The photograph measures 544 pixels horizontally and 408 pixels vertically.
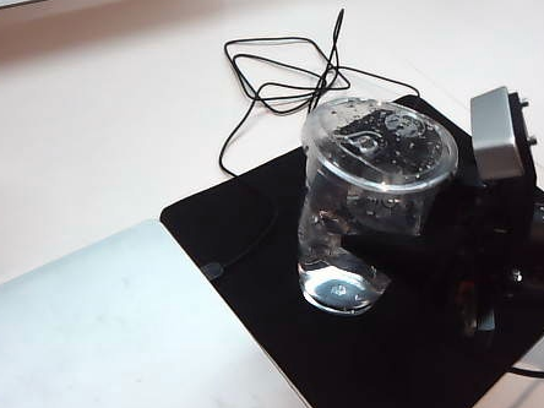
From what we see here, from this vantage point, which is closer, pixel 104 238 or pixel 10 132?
pixel 104 238

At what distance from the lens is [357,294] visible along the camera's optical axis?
404 mm

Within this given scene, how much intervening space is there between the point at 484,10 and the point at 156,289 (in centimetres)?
70.5

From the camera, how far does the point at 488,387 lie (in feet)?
1.420

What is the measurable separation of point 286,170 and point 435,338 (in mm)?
214

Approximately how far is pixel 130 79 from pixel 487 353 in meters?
0.451

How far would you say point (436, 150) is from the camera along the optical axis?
13.33 inches

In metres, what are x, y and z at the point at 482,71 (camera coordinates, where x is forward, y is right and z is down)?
(0.745, 0.282, -0.177)

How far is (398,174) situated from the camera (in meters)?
0.326

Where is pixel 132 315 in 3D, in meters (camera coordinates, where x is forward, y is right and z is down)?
(0.409, -0.102, 0.082)

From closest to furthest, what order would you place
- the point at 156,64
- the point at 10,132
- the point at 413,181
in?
the point at 413,181, the point at 10,132, the point at 156,64

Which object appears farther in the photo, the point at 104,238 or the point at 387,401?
the point at 104,238

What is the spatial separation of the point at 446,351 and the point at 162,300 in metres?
0.231

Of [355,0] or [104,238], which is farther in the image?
[355,0]

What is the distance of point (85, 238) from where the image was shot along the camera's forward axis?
0.469 m

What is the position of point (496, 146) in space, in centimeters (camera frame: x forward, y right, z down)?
(30.9, 12.6, -3.2)

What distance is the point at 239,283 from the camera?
0.457 metres

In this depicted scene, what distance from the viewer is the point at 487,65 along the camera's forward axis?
2.483 feet

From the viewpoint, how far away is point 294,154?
1.876ft

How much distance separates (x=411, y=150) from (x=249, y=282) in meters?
0.188

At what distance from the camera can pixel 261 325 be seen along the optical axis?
435 mm

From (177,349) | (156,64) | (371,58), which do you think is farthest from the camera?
(371,58)

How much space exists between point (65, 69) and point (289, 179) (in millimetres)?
273
